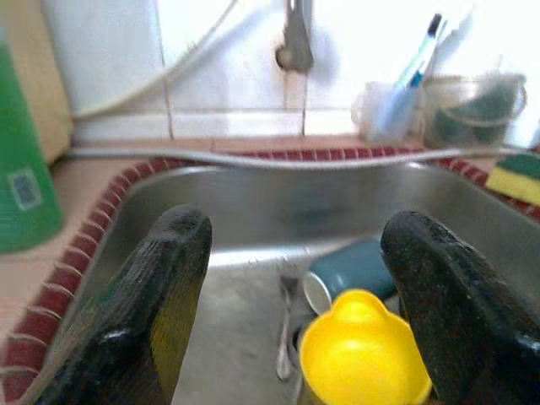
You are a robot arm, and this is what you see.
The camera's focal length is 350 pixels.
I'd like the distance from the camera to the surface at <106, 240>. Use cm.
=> It's about 27.3 cm away.
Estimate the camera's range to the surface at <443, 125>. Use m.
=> About 0.420 m from the camera.
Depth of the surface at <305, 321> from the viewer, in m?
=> 0.391 m or so.
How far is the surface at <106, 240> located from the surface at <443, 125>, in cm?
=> About 39.6 cm, straight-line.
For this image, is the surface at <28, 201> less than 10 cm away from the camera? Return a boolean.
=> False
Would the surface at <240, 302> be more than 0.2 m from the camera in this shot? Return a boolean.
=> True
